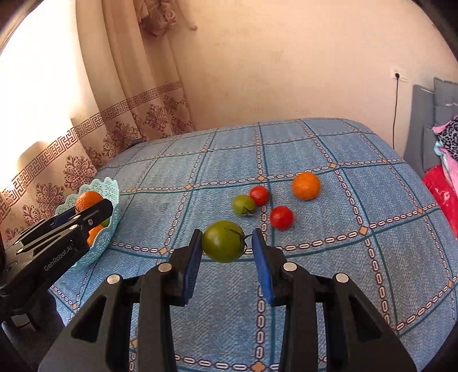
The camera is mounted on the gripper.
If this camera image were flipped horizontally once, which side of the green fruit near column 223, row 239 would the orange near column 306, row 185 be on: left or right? Left
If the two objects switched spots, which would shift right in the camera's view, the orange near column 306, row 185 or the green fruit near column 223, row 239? The green fruit
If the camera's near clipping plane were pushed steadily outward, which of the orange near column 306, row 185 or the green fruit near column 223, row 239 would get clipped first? The green fruit
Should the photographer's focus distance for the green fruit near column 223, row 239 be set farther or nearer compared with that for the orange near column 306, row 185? Nearer
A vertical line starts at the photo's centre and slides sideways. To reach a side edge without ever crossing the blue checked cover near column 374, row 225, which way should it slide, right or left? Left
